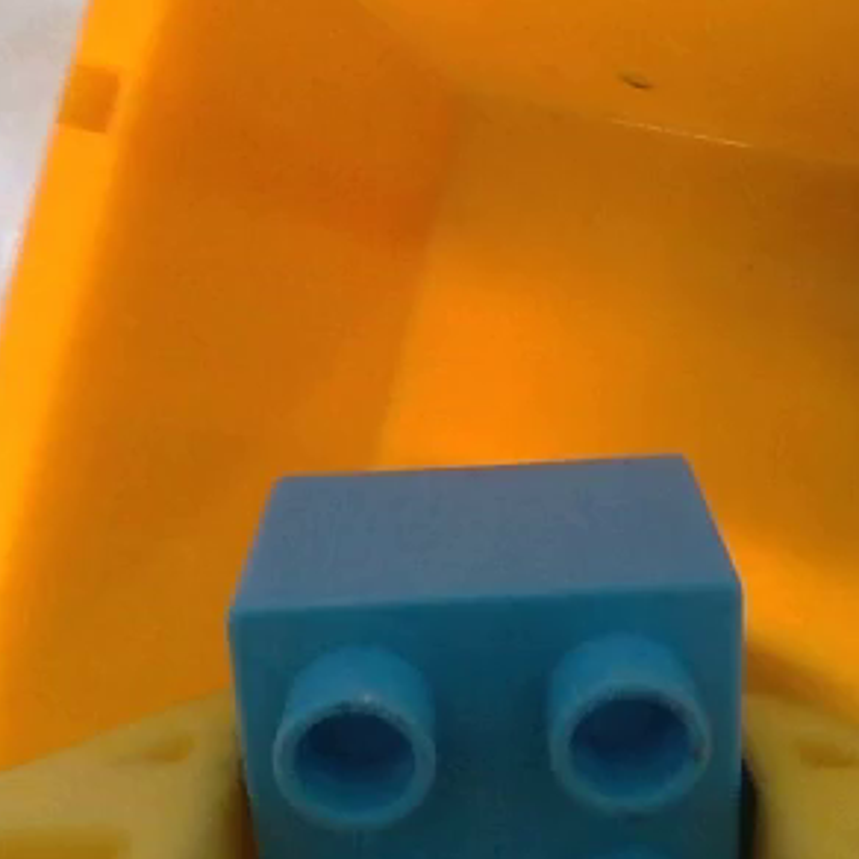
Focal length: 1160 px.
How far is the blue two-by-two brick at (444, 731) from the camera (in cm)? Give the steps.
Real span ~ 3.1 cm
Opposite edges: (242, 731), (742, 731)
Span in the image = 742 - 242 = 500 px
Depth = focal length * real span / span in the image = 1160 * 3.1 / 500 = 7.2 cm
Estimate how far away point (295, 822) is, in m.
0.073
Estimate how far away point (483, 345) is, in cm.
17.9
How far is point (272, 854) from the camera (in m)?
0.074
